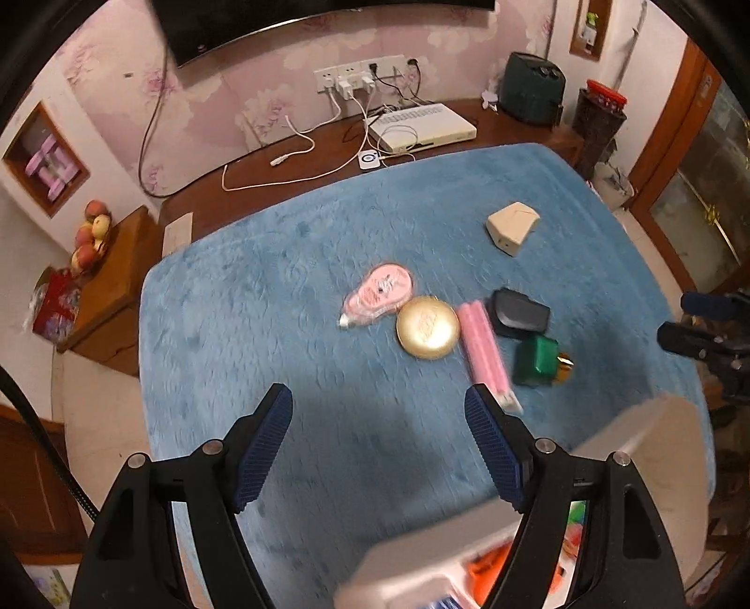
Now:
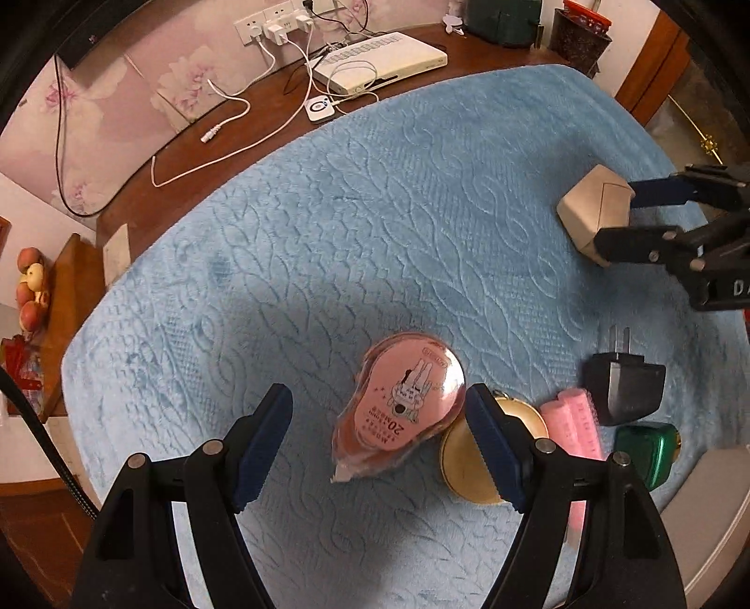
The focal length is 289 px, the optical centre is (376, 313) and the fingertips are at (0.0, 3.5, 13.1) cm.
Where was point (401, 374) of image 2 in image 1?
[384, 275]
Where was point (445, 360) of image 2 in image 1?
[406, 274]
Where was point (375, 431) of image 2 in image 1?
[367, 298]
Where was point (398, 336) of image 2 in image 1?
[386, 266]
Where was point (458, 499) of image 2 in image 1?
[403, 354]
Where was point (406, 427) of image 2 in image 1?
[381, 299]
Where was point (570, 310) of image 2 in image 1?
[482, 272]
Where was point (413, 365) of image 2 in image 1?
[390, 273]
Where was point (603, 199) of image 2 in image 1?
[513, 219]
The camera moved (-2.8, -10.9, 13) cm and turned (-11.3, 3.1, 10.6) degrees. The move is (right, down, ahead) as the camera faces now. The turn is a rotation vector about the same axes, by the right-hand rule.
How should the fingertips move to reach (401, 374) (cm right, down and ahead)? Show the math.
Match in image 1: (384, 275)
Lens distortion: small
With the camera's turn undone = (384, 275) rotated by (11.3, -3.1, -10.6) degrees = (355, 216)
Shift in y = 216 - 374 = -158 px
Pixels from centre = 216 - 313 = -97 px
Depth = (focal length * move down - pixels from centre * move ahead) / shift = (289 * (-10.9) - (-97) * 13) / (-158) = (-3150.1 - (-1261)) / (-158) = -1889.1 / (-158) = 12.0 cm
Right of the camera = (x - centre x) * depth / focal length = (401 - 376) * 12.0 / 289 = 1.0 cm
Down from the camera = (y - centre y) * depth / focal length = (374 - 313) * 12.0 / 289 = 2.5 cm
From the fingertips = (right, down, depth) - fingertips = (1.0, 2.5, 12.0) - (0.0, 3.5, 13.1) = (1.0, -1.0, -1.1) cm
Between the fingers? maybe
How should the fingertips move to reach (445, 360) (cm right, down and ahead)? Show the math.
Match in image 1: (406, 274)
Lens distortion: small
With the camera's turn undone = (406, 274) rotated by (11.3, -3.1, -10.6) degrees = (378, 210)
Shift in y = 210 - 360 = -150 px
Pixels from centre = 210 - 313 = -103 px
Depth = (focal length * move down - pixels from centre * move ahead) / shift = (289 * (-10.9) - (-103) * 13) / (-150) = (-3150.1 - (-1339)) / (-150) = -1811.1 / (-150) = 12.1 cm
Right of the camera = (x - centre x) * depth / focal length = (445 - 376) * 12.1 / 289 = 2.9 cm
Down from the camera = (y - centre y) * depth / focal length = (360 - 313) * 12.1 / 289 = 2.0 cm
From the fingertips = (right, down, depth) - fingertips = (2.9, 2.0, 12.1) - (0.0, 3.5, 13.1) = (2.9, -1.5, -1.0) cm
Between the fingers? maybe
